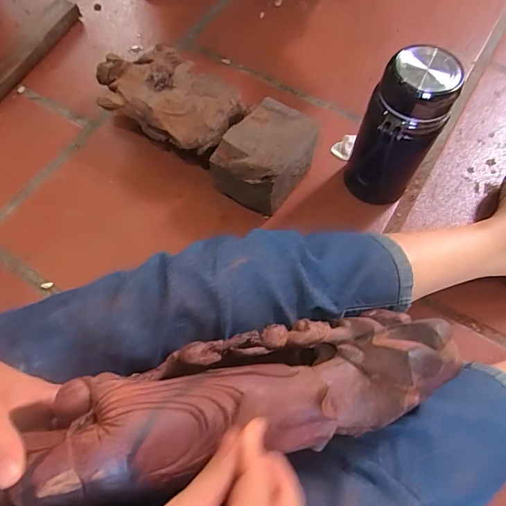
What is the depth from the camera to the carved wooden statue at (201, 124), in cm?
63.4
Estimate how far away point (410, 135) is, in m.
0.485
